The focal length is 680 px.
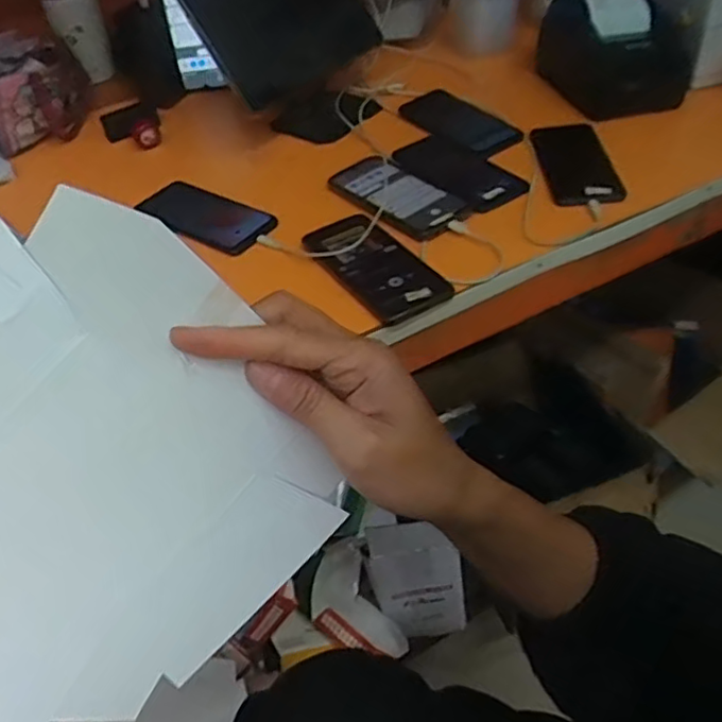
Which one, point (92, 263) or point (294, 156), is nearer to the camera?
point (92, 263)

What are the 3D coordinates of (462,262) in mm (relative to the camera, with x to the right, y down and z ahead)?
(99, -96, 663)

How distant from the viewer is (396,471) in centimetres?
27.9

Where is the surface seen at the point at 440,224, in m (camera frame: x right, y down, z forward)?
(0.082, -0.142, 0.707)

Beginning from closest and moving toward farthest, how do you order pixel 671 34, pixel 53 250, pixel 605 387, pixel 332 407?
1. pixel 53 250
2. pixel 332 407
3. pixel 671 34
4. pixel 605 387

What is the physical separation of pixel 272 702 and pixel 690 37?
834 mm

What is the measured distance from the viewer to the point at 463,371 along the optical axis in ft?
3.888

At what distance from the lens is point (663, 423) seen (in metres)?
1.142

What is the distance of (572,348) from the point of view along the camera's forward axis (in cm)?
108.5

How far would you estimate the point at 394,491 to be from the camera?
282 millimetres

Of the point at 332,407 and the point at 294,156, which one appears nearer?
the point at 332,407

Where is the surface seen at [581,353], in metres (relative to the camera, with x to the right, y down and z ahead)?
(0.349, -0.013, 1.075)

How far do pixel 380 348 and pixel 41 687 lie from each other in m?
0.197

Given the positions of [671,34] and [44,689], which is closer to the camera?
[44,689]

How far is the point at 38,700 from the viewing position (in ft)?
0.917

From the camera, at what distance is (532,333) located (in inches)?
43.33

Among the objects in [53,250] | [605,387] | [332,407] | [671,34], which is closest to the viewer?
[53,250]

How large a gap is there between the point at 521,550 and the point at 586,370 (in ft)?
2.658

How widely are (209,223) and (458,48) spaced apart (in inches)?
21.05

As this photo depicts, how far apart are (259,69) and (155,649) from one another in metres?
0.795

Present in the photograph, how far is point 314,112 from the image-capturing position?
946 mm

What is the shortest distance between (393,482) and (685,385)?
101.8 cm

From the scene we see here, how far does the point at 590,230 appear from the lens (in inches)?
27.30
